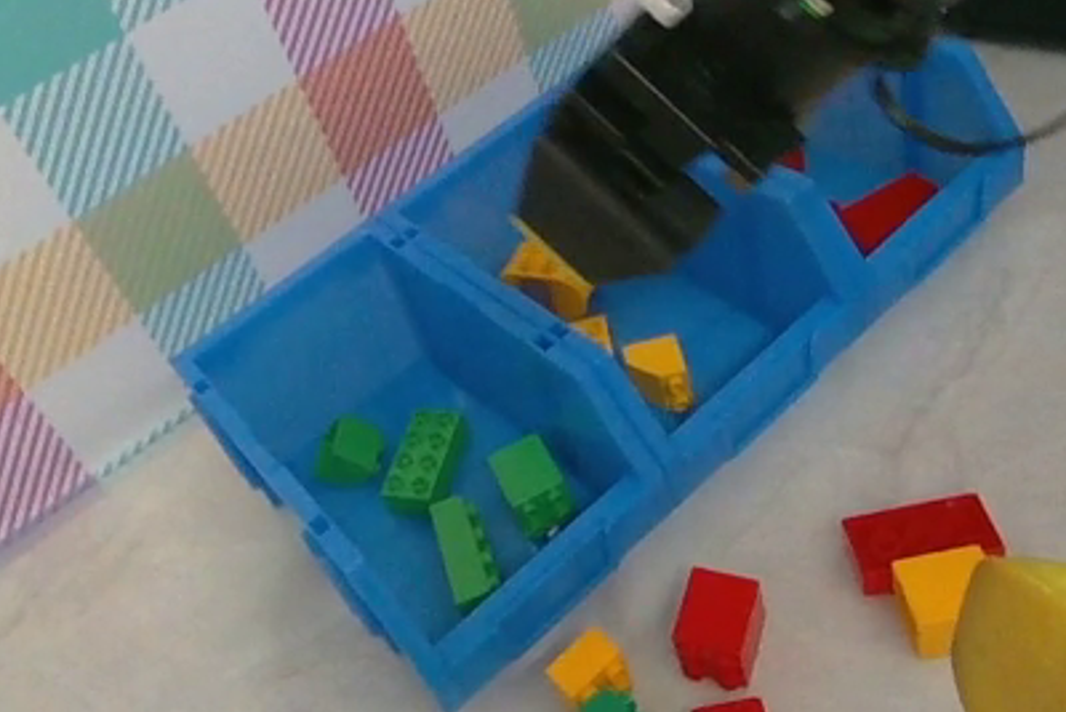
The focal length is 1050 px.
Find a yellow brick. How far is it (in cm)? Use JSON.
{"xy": [592, 668], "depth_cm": 47.8}
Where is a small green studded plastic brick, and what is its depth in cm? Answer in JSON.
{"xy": [350, 454], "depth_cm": 62.6}
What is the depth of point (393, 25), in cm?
73.9
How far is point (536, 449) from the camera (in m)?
0.57
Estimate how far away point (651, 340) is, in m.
0.61
